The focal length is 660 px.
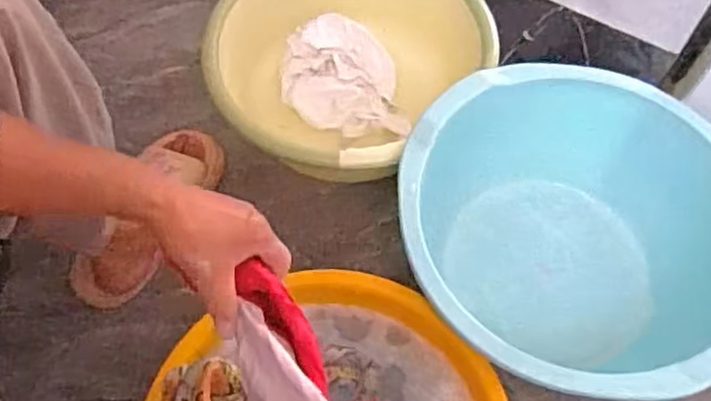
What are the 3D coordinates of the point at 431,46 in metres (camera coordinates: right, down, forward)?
(0.110, -0.224, 0.959)

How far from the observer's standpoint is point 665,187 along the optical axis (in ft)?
2.662

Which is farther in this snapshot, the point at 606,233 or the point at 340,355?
the point at 606,233

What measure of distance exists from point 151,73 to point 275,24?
0.202 meters

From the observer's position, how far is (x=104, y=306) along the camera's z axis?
2.651 ft

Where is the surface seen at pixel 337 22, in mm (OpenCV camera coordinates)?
(-26, -248, 917)

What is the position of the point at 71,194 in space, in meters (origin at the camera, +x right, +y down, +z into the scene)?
(-0.177, -0.004, 0.408)

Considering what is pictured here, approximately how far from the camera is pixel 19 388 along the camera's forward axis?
76.5cm

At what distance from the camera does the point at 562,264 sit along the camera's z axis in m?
0.891

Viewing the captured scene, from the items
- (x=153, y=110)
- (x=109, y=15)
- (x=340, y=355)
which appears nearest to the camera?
(x=340, y=355)

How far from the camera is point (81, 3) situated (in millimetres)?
1069

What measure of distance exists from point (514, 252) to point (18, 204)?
67.2 centimetres

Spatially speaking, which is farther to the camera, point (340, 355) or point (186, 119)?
point (186, 119)

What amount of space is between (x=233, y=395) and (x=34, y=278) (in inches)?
13.85

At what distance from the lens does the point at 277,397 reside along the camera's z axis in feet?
1.476

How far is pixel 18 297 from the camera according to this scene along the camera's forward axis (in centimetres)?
80.7

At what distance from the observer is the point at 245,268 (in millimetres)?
478

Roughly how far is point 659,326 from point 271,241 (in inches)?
23.04

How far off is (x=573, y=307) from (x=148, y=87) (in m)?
0.687

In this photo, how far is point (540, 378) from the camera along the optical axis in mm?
626

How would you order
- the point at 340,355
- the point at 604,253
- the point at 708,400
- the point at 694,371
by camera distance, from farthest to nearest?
1. the point at 604,253
2. the point at 708,400
3. the point at 340,355
4. the point at 694,371

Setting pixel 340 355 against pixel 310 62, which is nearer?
pixel 340 355

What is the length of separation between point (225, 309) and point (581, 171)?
1.822 feet
